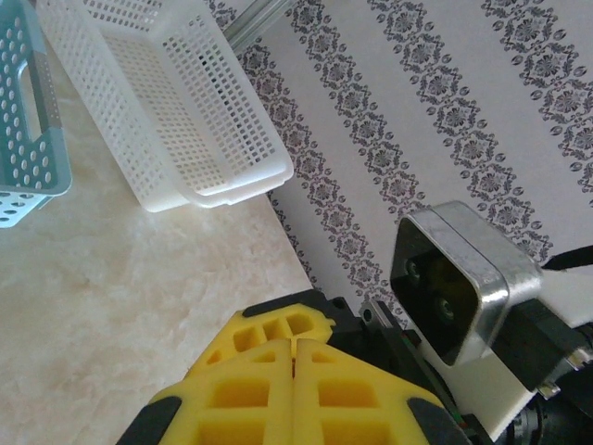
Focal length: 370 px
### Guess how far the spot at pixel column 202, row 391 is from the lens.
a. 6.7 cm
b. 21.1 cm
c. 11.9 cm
a

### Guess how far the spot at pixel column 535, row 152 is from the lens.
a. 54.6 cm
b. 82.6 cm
a

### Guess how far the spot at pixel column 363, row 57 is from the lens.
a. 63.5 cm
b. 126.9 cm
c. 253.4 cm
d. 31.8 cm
a

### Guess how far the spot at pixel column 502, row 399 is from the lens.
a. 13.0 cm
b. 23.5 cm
a

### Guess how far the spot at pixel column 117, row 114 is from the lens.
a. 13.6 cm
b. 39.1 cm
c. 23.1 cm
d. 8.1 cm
b

